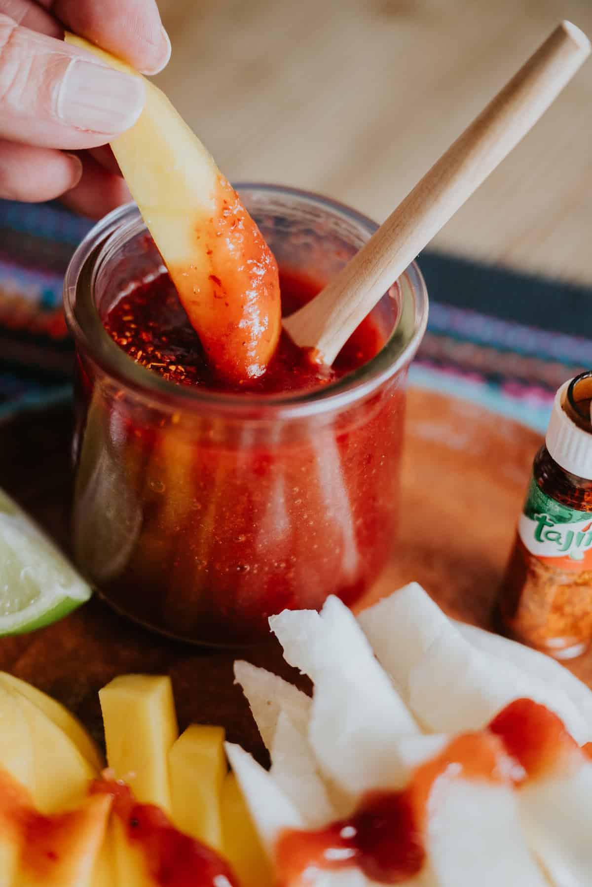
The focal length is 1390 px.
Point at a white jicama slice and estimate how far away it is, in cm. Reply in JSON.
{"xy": [346, 699], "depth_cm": 26.3}
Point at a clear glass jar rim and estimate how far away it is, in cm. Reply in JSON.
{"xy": [218, 400], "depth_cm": 25.9}
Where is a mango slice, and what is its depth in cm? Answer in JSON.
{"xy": [202, 233], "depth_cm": 27.0}
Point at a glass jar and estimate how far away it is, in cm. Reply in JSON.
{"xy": [235, 458], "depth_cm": 26.7}
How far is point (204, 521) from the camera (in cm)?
27.6
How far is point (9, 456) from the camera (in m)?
0.345
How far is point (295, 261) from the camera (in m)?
0.325
